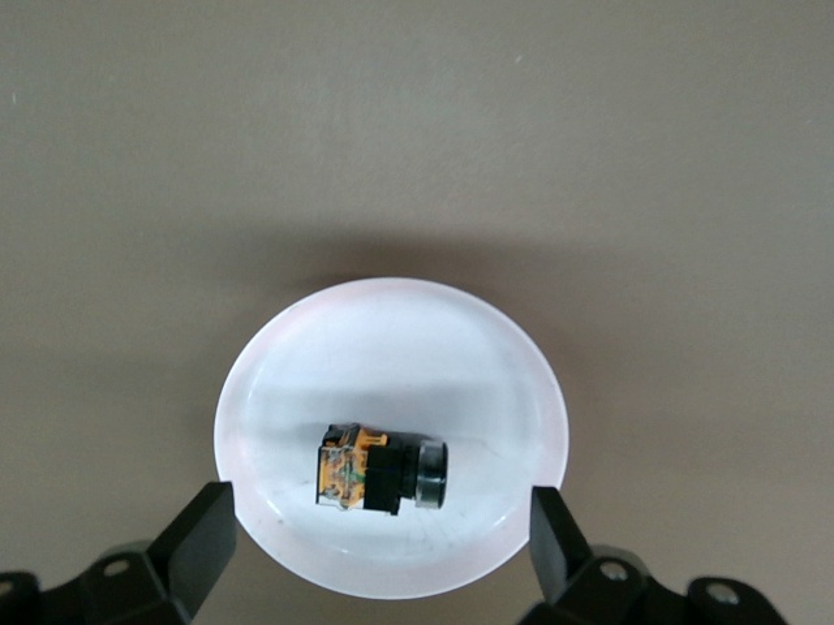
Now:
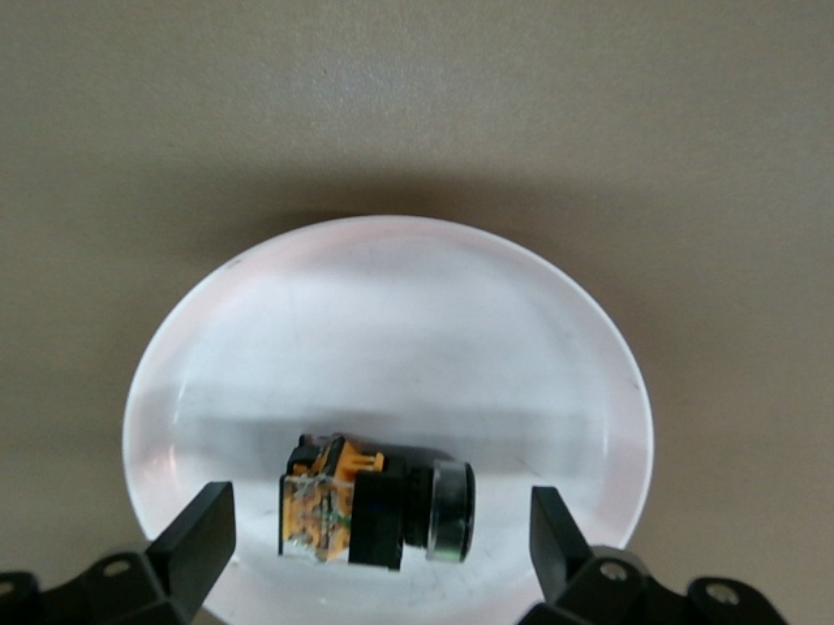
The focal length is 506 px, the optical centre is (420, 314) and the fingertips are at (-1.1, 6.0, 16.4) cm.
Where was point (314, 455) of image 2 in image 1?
[340, 435]
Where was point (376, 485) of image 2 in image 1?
[382, 455]
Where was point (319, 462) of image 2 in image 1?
[343, 440]
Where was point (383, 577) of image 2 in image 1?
[387, 519]
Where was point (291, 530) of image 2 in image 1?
[324, 485]
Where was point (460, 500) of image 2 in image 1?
[438, 466]
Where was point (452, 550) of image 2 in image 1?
[433, 499]
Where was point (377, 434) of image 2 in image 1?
[382, 423]
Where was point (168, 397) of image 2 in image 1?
[242, 397]
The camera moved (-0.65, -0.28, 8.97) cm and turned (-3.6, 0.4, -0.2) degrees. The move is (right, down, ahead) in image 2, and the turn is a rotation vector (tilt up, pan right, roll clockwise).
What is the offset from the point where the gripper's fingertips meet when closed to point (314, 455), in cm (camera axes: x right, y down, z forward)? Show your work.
Same point in image 1: (340, 435)
Lens distortion: small
With the camera's turn undone = (340, 435) rotated by (3.6, -0.4, 0.2) degrees = (337, 402)
Parallax in y = 402 - 455 = -53 px
Pixels from centre = 402 - 314 = 88 px
Depth = (focal length * move down - pixels from centre * move ahead) / parallax = (506 * (-0.28) - 88 * 8.97) / (-53) = (-141.68 - 789.36) / (-53) = -931.04 / (-53) = 17.6 cm
Right of the camera = (x - centre x) * depth / focal length = (314 - 420) * 17.6 / 506 = -3.7 cm
Down from the camera = (y - centre y) * depth / focal length = (455 - 314) * 17.6 / 506 = 4.9 cm
Offset = (right, down, depth) - fingertips = (-3.7, 4.9, 17.6) - (-1.1, 6.0, 16.4) = (-2.6, -1.1, 1.2) cm
Between the fingers? maybe
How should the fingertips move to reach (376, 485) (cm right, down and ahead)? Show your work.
Same point in image 1: (382, 455)
Lens distortion: small
With the camera's turn undone = (382, 455) rotated by (3.6, -0.4, 0.2) degrees = (379, 421)
Parallax in y = 421 - 485 = -64 px
Pixels from centre = 421 - 314 = 107 px
Depth = (focal length * move down - pixels from centre * move ahead) / parallax = (506 * (-0.28) - 107 * 8.97) / (-64) = (-141.68 - 959.79) / (-64) = -1101.47 / (-64) = 17.2 cm
Right of the camera = (x - centre x) * depth / focal length = (376 - 420) * 17.2 / 506 = -1.5 cm
Down from the camera = (y - centre y) * depth / focal length = (485 - 314) * 17.2 / 506 = 5.8 cm
Offset = (right, down, depth) - fingertips = (-1.5, 5.8, 17.2) - (-1.1, 6.0, 16.4) = (-0.4, -0.2, 0.8) cm
Between the fingers? maybe
